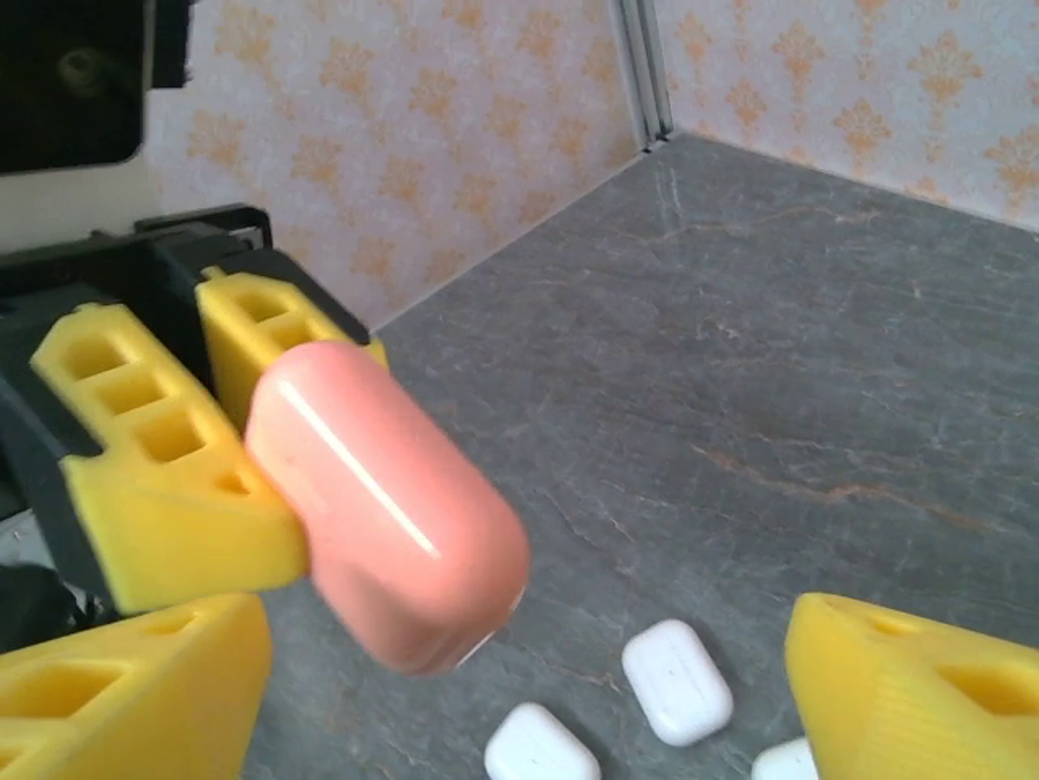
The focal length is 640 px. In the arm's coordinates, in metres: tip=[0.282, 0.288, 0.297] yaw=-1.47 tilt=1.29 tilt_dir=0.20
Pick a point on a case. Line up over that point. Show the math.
Case: at (390, 504)
Spot straight below the gripper: below the image
Error right in the image: about -0.018 m
Error up in the image: about 0.015 m
Image right, in the arm's axes = (cos(yaw), sin(yaw)) = (cos(-1.47), sin(-1.47)) = (0.101, -0.995)
Image up, in the arm's axes = (-sin(yaw), cos(yaw)) = (0.995, 0.101)
Move = error right * image right + error up * image up = -0.018 * (0.101, -0.995) + 0.015 * (0.995, 0.101) = (0.013, 0.019) m
New position = tip + move = (0.282, 0.288) + (0.013, 0.019) = (0.295, 0.307) m
Distance to move = sqrt(0.013^2 + 0.019^2) = 0.023 m
Lined up before the move (within 0.02 m)? 0.023 >= 0.02, so no
